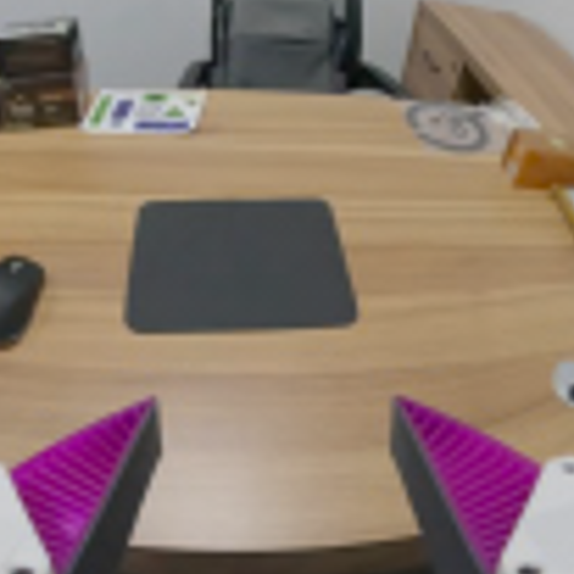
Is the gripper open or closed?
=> The gripper is open.
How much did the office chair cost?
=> Can't tell from the photo.
distance from camera to the wooden table at (326, 398)?
=> ~47.6 cm
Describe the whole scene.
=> A light wooden desk has a dark grey mat in the middle and a black computer mouse to its left. Towards the far edge are a dark box, a white card or sheet with green and blue printing, and an orange-brown object, with a dark office chair behind the desk. Two gripper fingers with magenta ridged surfaces reach in from the bottom of the view.
